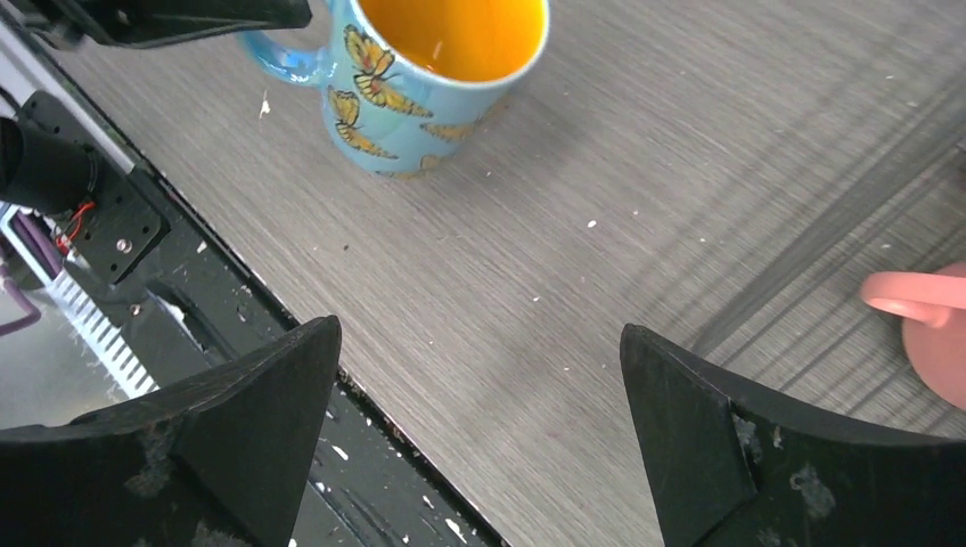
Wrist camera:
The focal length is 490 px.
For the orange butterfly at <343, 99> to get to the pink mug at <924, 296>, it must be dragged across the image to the right.
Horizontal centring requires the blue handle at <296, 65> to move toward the right.
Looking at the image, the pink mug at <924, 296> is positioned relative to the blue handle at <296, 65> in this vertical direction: down.
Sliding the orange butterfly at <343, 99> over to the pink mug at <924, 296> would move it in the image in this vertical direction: down.
